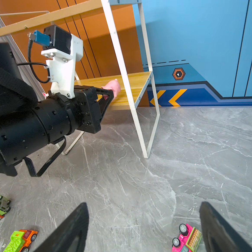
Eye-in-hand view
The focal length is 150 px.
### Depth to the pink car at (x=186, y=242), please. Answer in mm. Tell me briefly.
Roughly 231mm from the viewpoint.

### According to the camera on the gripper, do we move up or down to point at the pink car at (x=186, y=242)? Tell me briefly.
Needs to go down.

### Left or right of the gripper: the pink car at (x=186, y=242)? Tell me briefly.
Right for the pink car at (x=186, y=242).

